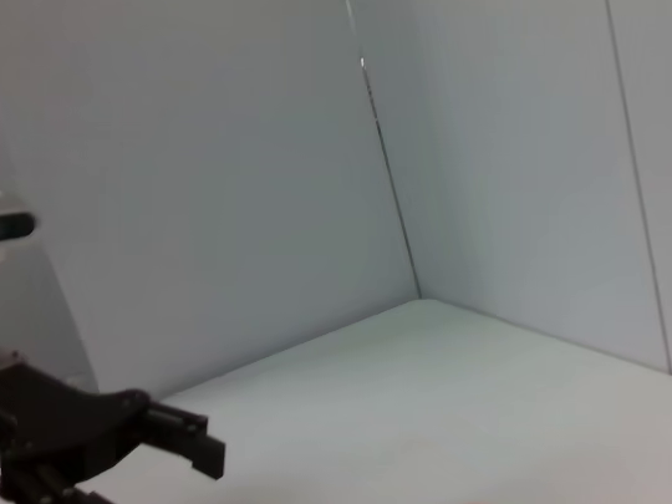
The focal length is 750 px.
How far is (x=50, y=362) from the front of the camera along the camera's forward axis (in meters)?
1.13

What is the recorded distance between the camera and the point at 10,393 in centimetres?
42.4

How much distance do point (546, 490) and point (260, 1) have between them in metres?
0.59

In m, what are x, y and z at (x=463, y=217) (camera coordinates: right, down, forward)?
(0.135, -0.037, 0.795)

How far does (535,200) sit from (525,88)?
4.00 inches

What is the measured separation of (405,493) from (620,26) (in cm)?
35.6

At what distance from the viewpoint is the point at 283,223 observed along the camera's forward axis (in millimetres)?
875

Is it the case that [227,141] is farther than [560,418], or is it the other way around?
[227,141]

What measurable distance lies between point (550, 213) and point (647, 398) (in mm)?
177

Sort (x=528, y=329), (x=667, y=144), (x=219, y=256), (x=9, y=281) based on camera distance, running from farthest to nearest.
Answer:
(x=9, y=281)
(x=219, y=256)
(x=528, y=329)
(x=667, y=144)

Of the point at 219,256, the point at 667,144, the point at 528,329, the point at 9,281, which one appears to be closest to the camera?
the point at 667,144

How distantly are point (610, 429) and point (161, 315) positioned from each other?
495 millimetres

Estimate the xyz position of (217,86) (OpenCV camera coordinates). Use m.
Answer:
(-0.130, -0.181, 0.824)

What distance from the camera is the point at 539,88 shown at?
0.62 metres

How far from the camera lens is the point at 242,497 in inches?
22.86

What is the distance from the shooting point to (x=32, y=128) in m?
0.77

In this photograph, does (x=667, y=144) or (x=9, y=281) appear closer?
(x=667, y=144)

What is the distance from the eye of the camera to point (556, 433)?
0.55m

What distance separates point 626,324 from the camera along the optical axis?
62.0 centimetres

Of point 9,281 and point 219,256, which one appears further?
point 9,281

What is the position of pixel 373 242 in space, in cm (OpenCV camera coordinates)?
(4.7, -1.2, 92.1)

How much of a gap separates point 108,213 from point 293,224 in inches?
8.06

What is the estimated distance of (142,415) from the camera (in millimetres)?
433
